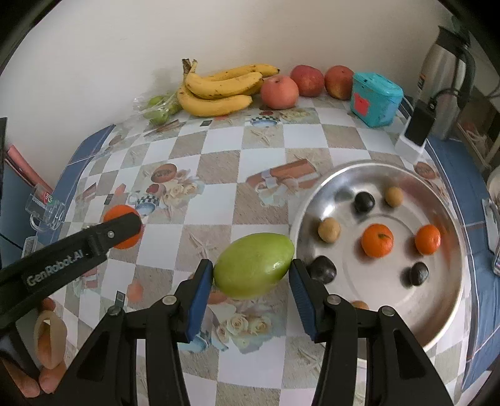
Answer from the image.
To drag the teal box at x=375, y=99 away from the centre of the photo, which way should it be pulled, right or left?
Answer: right
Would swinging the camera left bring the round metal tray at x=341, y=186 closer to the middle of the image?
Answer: no
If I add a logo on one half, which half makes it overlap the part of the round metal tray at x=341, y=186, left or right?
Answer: right
